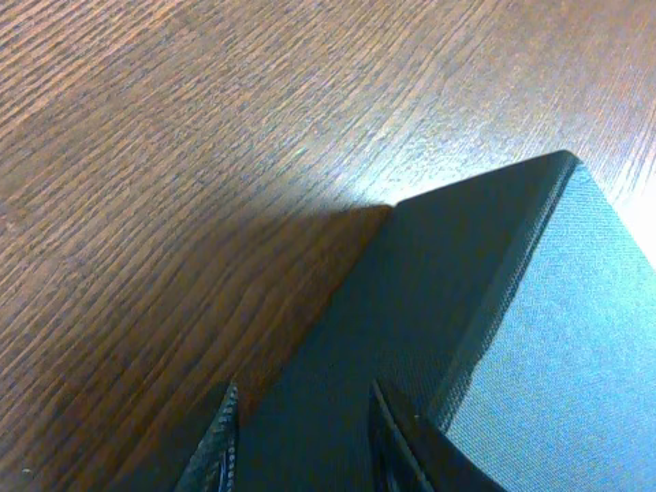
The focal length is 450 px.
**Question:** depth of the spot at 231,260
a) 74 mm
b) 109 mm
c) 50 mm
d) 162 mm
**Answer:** d

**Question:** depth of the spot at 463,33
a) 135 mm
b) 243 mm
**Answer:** b

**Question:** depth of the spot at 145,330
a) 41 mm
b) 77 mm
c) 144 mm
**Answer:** c

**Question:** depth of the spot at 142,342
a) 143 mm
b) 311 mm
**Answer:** a

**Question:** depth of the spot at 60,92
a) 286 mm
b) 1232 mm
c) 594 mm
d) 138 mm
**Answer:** d

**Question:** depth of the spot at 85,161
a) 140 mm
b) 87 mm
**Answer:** a

